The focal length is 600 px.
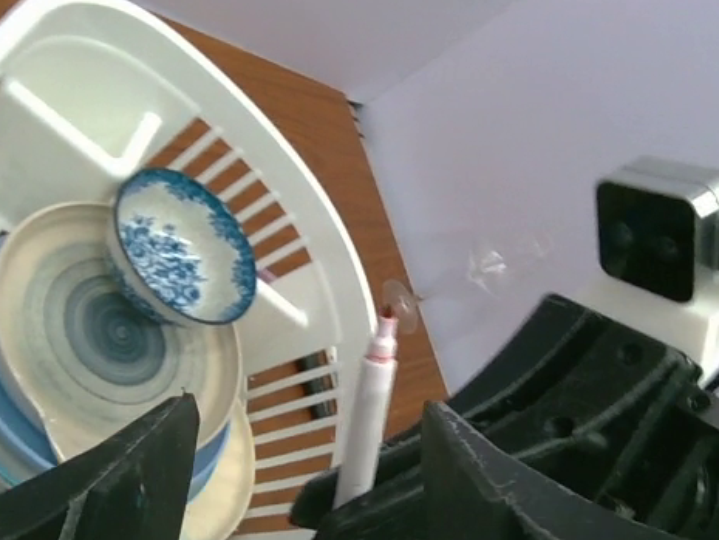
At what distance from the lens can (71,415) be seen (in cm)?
34.3

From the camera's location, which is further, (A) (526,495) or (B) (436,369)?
(B) (436,369)

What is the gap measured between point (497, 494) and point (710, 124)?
80.2 cm

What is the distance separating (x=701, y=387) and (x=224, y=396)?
32.9 cm

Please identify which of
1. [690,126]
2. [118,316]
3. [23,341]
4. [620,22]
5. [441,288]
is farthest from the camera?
[441,288]

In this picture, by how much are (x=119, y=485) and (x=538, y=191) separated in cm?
84.2

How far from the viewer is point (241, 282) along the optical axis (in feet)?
1.473

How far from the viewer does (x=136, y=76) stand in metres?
0.426

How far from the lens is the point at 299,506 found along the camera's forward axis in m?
0.170

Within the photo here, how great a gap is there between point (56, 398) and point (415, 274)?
2.263 feet

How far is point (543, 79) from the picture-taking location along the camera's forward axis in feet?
2.851

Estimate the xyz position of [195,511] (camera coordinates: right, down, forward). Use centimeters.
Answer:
(-11.4, 16.7, 40.3)

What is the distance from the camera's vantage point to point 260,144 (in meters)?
0.467

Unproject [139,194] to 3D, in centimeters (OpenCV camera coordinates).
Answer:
(-15.2, -5.2, 41.6)

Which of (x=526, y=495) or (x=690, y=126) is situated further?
(x=690, y=126)

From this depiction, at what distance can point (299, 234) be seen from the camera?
498 millimetres

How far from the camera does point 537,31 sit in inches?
34.48

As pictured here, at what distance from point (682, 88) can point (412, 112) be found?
1.265ft

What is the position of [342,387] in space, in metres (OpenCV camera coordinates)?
(-0.013, 0.091, 0.461)

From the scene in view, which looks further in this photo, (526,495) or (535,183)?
(535,183)

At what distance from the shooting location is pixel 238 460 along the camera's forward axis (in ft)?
1.510

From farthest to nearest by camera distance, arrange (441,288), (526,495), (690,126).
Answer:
(441,288) → (690,126) → (526,495)

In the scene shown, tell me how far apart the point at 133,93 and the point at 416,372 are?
525mm
